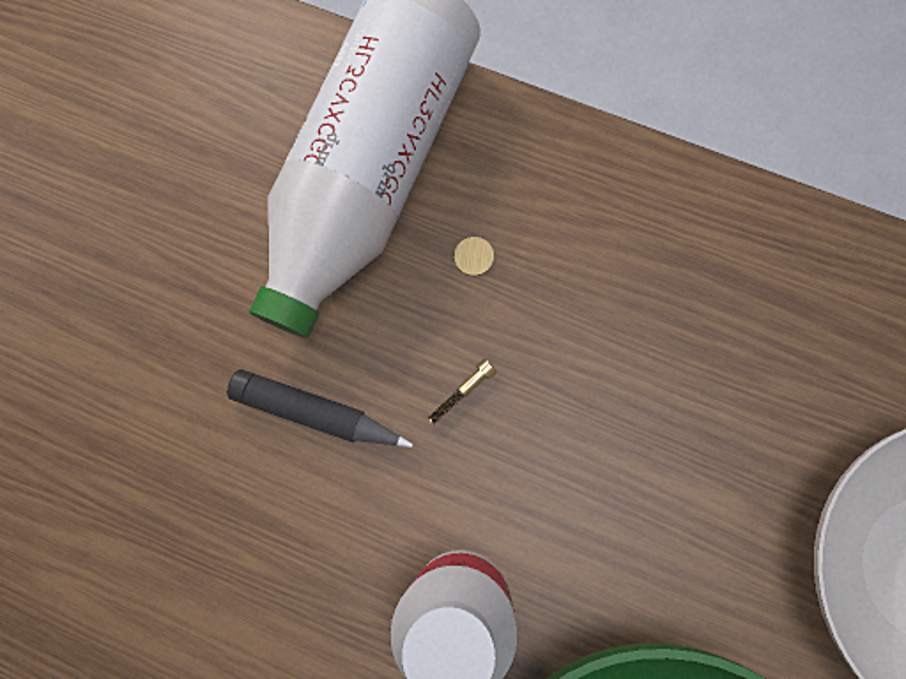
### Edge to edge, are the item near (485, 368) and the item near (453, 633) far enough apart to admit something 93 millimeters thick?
no

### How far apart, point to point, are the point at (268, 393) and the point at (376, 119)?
138 millimeters

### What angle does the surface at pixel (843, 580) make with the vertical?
59 degrees

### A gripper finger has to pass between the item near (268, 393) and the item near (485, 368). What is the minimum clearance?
14 millimeters

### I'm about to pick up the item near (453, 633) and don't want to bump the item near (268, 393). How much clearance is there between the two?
52 millimeters

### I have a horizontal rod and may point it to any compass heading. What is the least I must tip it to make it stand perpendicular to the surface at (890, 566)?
90 degrees

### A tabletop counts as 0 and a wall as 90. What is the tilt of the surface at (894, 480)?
30 degrees

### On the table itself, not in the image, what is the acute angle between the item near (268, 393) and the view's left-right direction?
19 degrees

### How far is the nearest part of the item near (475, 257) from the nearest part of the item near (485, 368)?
44 millimeters

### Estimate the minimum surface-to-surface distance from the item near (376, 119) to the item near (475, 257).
34 millimeters

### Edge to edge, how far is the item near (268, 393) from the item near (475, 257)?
86 millimeters

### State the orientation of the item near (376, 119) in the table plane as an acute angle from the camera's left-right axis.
67 degrees

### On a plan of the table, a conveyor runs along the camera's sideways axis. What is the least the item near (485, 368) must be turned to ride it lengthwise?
42 degrees

